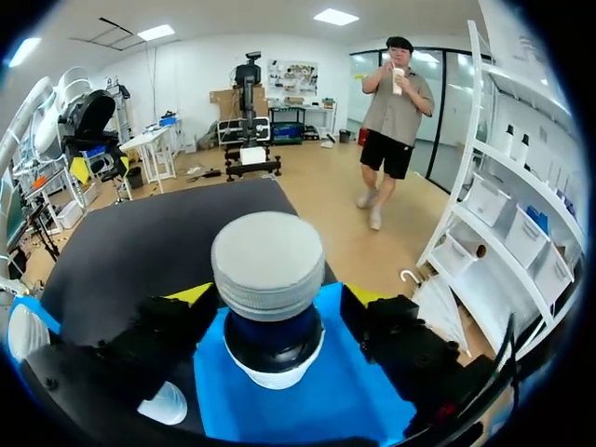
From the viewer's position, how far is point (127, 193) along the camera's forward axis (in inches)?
79.73

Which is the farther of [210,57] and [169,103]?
[169,103]

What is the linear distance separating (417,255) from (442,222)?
1.560 feet

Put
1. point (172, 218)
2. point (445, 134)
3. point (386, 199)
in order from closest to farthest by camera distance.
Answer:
point (172, 218) → point (386, 199) → point (445, 134)

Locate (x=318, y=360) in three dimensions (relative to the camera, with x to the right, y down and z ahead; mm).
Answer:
(36, 168, 185)

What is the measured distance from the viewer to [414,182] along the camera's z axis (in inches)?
98.35

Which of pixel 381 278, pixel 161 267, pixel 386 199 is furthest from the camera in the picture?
pixel 386 199

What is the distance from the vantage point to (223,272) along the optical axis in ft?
0.205

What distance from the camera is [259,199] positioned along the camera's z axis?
48.9 cm

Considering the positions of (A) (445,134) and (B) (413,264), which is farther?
(A) (445,134)

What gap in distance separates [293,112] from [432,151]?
2782 millimetres

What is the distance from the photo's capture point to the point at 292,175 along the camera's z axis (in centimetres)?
247.1

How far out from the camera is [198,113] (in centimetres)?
330.1

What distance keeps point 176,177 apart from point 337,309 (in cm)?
287.8

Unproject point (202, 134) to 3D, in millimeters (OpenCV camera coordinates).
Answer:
(-1757, -1737, 3566)

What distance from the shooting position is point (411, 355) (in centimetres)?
4.5

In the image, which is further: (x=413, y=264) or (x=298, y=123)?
(x=298, y=123)

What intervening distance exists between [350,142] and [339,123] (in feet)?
2.484

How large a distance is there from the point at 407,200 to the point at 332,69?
3.604 metres

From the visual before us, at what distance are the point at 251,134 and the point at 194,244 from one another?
86.24 inches

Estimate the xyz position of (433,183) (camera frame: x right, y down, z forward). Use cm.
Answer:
(237.0, -55.5, 252.0)

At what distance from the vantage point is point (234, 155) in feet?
8.679

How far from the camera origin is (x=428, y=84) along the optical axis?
198.4cm
